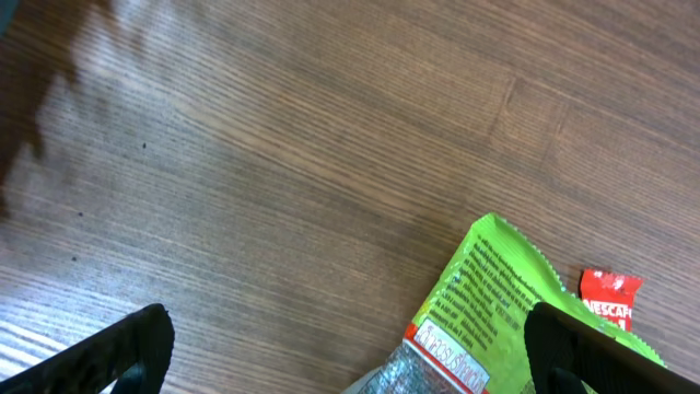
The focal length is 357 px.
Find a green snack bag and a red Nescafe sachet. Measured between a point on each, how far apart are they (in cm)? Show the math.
Green snack bag: pixel (503, 295), depth ≈ 17.6 cm
Red Nescafe sachet: pixel (609, 298), depth ≈ 20.1 cm
Difference across the image ≈ 7.2 cm
Depth difference = 20.1 - 17.6 = 2.5 cm
Straight-line distance = √(difference across the image² + depth difference²) = √(7.2² + 2.5²) = 7.6 cm
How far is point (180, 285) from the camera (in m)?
0.179
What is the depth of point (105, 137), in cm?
17.4
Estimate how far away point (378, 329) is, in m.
0.192
